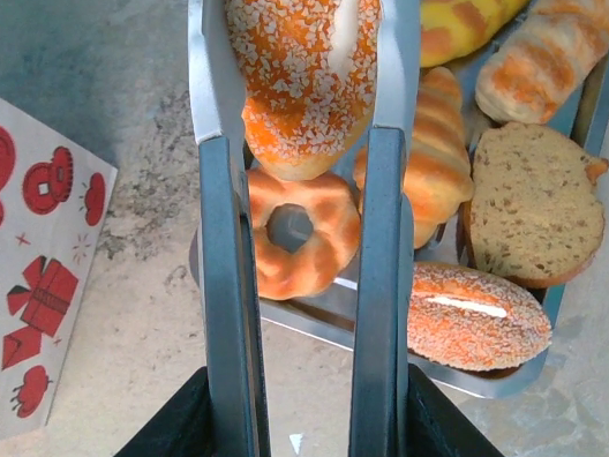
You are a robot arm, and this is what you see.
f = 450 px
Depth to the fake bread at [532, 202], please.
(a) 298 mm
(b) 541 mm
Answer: (a)
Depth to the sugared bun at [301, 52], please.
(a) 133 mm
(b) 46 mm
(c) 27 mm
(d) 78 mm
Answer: (a)
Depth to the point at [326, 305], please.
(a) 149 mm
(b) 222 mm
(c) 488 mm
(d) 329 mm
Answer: (d)
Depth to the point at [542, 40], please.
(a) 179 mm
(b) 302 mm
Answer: (b)
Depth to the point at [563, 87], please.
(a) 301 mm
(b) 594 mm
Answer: (a)
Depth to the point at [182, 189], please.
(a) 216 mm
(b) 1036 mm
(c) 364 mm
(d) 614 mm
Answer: (c)
